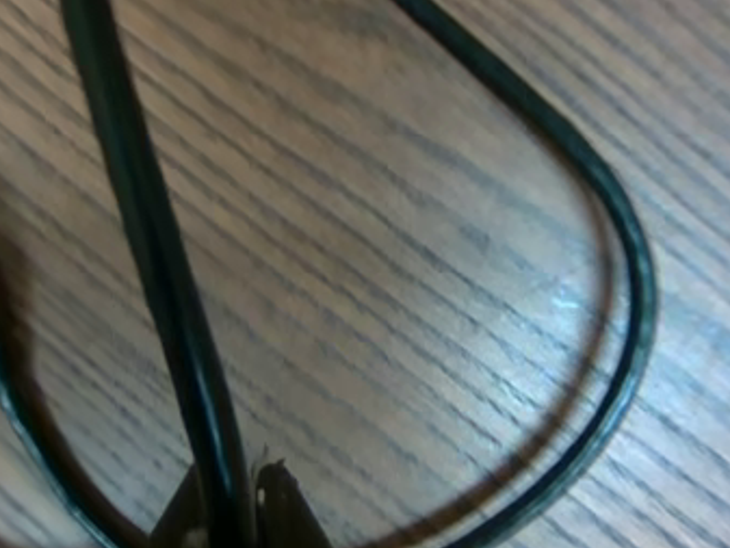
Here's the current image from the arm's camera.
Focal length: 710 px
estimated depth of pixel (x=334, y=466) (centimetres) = 14.8
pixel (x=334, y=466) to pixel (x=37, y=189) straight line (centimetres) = 8.6
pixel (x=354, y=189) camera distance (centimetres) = 14.4
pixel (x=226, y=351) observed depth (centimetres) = 14.5
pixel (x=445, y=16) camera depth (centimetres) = 14.0
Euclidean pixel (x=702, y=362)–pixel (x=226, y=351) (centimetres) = 9.4
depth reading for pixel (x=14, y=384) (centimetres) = 14.4
